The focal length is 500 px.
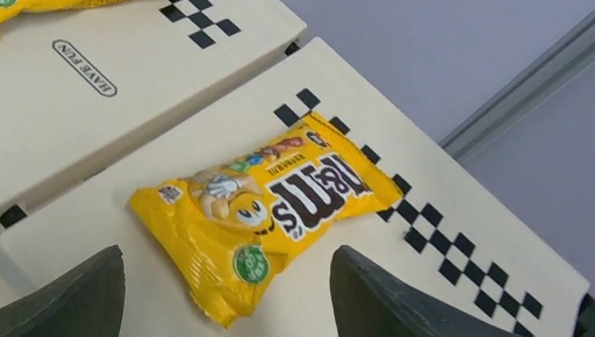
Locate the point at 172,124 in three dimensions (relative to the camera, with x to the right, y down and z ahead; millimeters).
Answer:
(-63, -22, 249)

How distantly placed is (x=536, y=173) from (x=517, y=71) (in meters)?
0.128

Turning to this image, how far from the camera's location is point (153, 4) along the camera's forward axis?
283 mm

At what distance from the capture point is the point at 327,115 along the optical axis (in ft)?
0.982

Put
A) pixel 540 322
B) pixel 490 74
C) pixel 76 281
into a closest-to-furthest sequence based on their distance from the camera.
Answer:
pixel 76 281 < pixel 540 322 < pixel 490 74

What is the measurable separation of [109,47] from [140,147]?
0.057 meters

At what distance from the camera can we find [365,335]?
0.111 metres

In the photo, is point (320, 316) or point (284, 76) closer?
point (320, 316)

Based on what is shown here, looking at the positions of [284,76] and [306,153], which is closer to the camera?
[306,153]

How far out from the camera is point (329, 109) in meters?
0.303

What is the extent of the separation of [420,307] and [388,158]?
21.1 cm

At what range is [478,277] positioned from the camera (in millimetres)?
285

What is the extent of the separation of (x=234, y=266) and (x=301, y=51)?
6.92 inches

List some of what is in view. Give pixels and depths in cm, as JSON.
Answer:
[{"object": "yellow candy bag", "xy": [267, 206], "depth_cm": 20.7}]

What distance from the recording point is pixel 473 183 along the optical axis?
12.89 inches

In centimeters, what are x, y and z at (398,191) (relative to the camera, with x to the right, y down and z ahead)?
(5.2, 1.2, 27.8)

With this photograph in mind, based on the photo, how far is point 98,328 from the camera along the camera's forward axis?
4.35 inches

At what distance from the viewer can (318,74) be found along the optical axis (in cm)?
31.7
